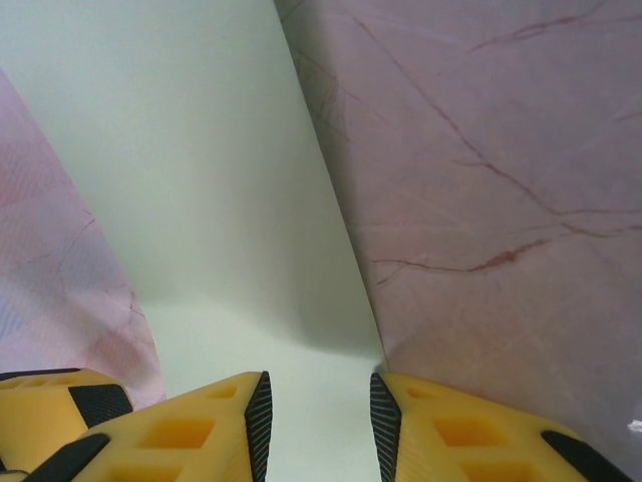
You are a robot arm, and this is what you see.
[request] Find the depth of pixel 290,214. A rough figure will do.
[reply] Approx. 81 mm
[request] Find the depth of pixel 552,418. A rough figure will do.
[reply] Approx. 70 mm
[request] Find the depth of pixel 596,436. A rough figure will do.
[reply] Approx. 67 mm
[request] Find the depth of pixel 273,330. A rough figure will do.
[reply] Approx. 105 mm
